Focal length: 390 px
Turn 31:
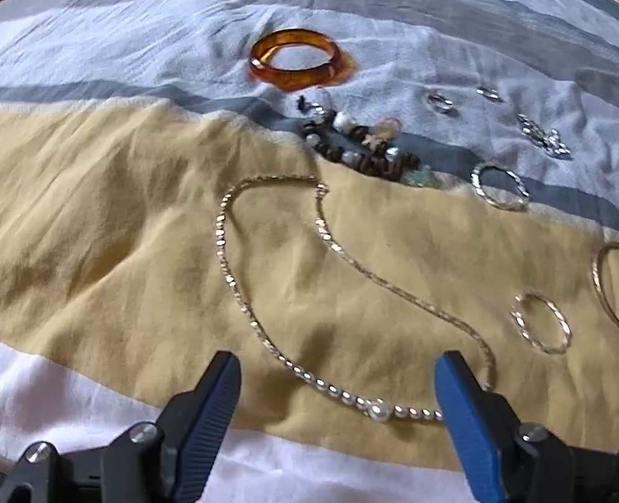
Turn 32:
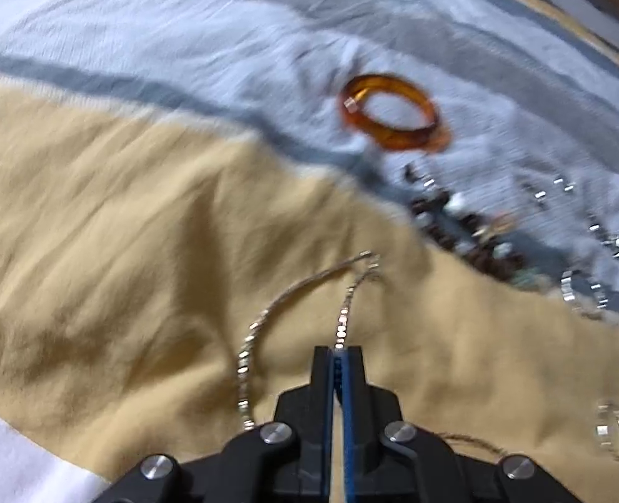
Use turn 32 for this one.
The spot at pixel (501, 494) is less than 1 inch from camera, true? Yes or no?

no

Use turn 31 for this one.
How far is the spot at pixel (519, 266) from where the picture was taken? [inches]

About 7.5 inches from the camera.

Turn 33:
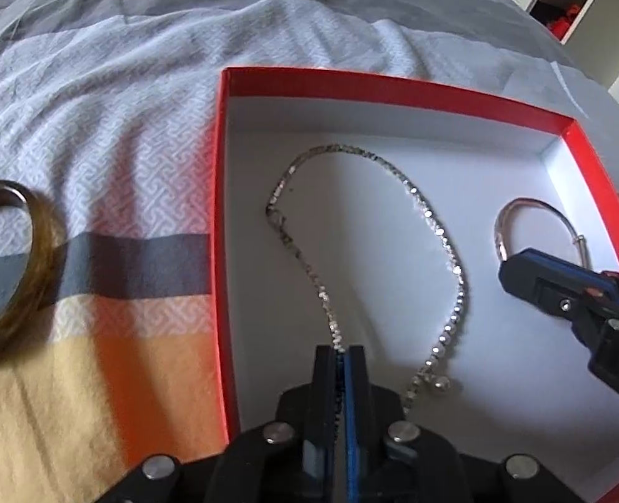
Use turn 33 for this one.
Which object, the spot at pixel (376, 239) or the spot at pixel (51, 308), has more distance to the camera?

It's the spot at pixel (376, 239).

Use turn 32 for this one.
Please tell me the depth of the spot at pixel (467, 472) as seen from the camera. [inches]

Maybe 2.6 inches.

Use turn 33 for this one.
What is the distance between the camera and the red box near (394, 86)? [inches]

It's roughly 6.3 inches from the lens.

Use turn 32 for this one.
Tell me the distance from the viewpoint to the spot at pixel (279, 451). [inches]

About 2.8 inches from the camera.

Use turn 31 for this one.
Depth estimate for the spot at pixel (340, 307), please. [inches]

It's 6.4 inches away.

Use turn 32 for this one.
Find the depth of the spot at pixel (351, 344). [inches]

About 5.9 inches from the camera.

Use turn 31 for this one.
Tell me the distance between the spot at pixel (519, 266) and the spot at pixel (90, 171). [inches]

They're about 9.8 inches apart.

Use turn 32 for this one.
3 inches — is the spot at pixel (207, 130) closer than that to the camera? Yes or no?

no

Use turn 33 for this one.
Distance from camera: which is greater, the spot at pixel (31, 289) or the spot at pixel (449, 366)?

Farther: the spot at pixel (449, 366)

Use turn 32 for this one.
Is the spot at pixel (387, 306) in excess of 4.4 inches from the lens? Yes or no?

yes

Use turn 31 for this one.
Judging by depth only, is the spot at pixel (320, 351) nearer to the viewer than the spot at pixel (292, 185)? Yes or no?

yes

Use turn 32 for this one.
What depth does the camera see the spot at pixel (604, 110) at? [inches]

I'd estimate 17.1 inches.

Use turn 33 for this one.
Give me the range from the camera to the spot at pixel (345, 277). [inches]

Looks like 5.7 inches.

